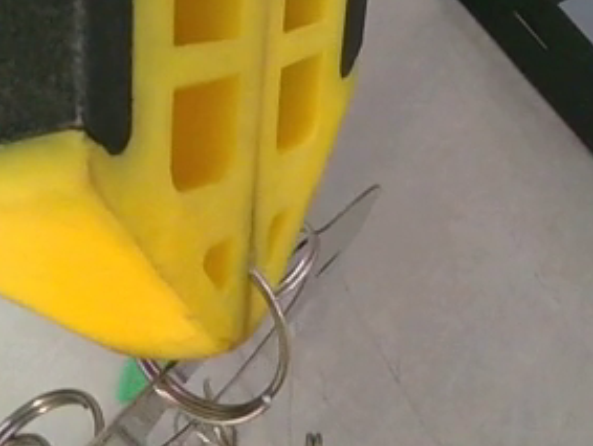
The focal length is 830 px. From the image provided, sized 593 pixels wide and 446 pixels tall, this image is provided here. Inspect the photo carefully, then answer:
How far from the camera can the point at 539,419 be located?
1.007ft

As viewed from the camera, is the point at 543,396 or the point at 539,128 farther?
the point at 539,128

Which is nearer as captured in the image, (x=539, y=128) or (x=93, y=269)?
(x=93, y=269)

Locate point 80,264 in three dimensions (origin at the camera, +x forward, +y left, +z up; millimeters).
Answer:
(73, 19, -4)

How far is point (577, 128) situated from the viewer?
375 millimetres

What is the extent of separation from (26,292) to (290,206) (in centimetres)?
3.0

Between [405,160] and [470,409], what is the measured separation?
4.10 inches

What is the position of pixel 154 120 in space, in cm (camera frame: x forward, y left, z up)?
(6.6, 1.1, 0.8)

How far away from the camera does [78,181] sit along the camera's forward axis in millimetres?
62

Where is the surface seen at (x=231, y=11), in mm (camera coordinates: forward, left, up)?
(74, 6, 19)

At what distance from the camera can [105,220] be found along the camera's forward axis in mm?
65

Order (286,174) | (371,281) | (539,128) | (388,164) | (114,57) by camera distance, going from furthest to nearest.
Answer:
1. (539,128)
2. (388,164)
3. (371,281)
4. (286,174)
5. (114,57)

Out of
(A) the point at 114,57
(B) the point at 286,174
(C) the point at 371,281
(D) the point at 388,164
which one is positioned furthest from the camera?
(D) the point at 388,164

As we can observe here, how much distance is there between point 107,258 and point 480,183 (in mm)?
294

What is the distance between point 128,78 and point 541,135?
335 mm

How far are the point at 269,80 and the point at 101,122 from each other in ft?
0.08

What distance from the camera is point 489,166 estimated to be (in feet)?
1.16

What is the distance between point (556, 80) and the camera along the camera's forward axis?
1.215 ft

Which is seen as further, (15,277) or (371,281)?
(371,281)

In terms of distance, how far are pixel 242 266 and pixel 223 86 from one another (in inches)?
0.78

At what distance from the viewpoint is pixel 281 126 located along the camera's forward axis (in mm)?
95

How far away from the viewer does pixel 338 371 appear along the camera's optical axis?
0.29m

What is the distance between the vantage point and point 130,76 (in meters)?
0.06
